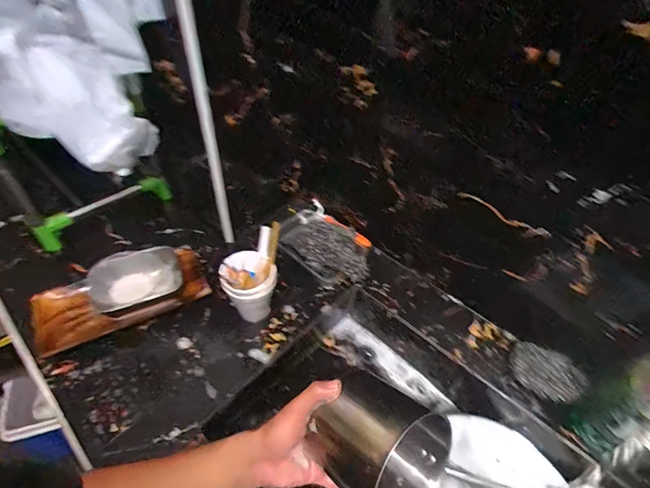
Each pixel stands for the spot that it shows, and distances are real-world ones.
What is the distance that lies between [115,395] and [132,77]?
1.412ft

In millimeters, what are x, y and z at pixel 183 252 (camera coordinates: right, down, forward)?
(-259, 16, 649)

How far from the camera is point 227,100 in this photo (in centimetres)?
52.5

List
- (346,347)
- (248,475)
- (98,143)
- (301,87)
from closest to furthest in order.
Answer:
(248,475) → (98,143) → (301,87) → (346,347)

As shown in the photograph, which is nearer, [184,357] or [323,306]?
[184,357]

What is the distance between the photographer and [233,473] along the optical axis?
372 mm

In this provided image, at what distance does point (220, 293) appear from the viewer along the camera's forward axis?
1.999 feet

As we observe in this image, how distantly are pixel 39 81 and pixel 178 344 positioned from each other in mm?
411

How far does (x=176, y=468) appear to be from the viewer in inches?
14.22

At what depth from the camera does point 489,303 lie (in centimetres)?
60.7

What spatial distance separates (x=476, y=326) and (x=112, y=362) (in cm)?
58.7

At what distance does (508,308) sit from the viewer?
590mm

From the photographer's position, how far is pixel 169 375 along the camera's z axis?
52.8 centimetres

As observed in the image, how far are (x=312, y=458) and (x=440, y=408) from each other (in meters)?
0.32

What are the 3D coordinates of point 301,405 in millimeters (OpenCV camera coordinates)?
(-25, 176, 386)

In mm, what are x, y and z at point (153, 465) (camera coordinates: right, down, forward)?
(-177, 229, 366)

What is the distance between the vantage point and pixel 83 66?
469 millimetres

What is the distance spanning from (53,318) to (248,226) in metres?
0.36

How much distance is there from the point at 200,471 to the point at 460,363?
16.16 inches

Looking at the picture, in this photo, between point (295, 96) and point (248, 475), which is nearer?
point (248, 475)

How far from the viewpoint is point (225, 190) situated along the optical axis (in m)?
0.65

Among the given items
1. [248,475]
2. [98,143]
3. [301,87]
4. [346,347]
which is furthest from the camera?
[346,347]
